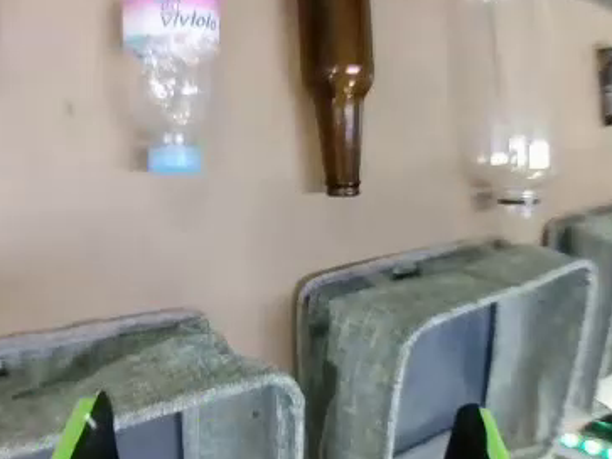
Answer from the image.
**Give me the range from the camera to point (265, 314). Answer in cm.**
46.0 centimetres.

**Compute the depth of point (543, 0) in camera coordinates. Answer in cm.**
66.5 centimetres.

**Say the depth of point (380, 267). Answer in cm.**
52.3 centimetres.

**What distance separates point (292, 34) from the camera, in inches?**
17.9 inches.

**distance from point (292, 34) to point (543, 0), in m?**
0.385 metres.

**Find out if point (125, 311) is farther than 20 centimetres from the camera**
Yes.

